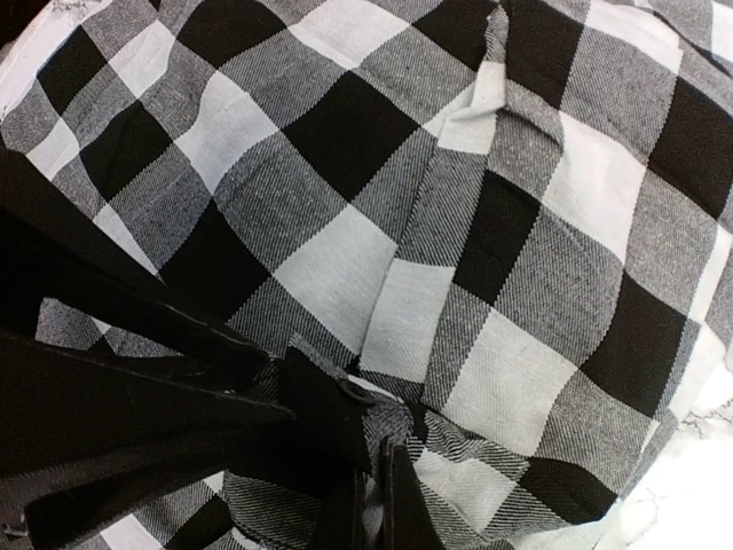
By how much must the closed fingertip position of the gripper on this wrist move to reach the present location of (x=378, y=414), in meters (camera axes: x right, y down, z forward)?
(0.004, -0.015, 0.005)

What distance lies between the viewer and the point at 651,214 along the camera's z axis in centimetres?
11.6

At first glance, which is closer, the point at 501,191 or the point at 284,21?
the point at 501,191

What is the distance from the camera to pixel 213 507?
0.13 metres

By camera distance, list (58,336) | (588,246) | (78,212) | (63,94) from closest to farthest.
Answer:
(78,212) < (588,246) < (58,336) < (63,94)

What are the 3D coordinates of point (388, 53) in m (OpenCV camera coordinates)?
(0.013, -0.091, 0.148)

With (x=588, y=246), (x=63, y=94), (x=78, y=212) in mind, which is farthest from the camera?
(x=63, y=94)

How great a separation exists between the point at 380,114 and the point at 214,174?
6.7 cm

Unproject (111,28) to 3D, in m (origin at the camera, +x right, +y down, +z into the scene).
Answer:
(-0.135, -0.134, 0.159)

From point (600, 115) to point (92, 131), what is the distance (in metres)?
0.22

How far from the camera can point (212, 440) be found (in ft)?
0.21

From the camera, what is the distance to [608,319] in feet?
0.36

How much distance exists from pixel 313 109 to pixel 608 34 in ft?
0.39

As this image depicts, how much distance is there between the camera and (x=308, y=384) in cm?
10.2

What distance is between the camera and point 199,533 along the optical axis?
0.407ft

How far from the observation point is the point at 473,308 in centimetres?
12.1

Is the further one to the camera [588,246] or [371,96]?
[371,96]

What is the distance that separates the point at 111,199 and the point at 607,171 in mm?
194

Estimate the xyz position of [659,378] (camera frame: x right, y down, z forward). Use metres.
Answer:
(0.107, 0.038, 0.108)

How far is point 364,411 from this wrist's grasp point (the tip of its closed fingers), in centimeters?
1.6

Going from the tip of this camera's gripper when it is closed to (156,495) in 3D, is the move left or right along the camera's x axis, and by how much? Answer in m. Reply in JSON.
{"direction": "left", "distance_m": 0.043}

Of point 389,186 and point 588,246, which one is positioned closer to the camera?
point 588,246

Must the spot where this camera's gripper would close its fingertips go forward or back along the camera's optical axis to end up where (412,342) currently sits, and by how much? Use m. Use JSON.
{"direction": "forward", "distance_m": 0.030}

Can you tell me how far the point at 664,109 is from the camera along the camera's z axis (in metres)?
0.10

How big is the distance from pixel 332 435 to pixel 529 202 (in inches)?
3.68

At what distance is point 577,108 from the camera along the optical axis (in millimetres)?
116
